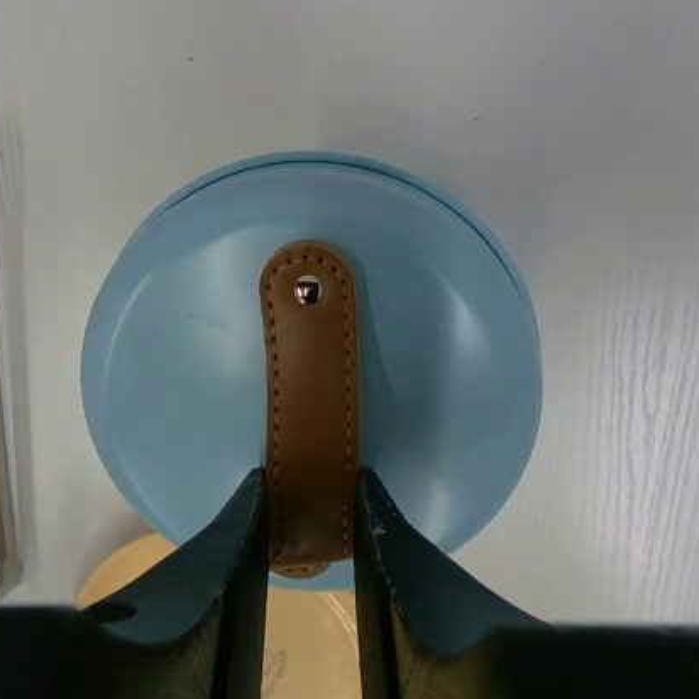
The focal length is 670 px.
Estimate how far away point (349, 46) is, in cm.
30.5
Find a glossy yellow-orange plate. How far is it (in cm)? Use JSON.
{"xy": [312, 689], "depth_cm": 38.1}
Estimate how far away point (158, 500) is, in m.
0.162
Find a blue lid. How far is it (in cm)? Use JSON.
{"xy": [171, 364], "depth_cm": 14.7}
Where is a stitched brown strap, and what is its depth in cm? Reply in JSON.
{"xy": [312, 339], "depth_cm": 13.5}
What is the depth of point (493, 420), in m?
0.147
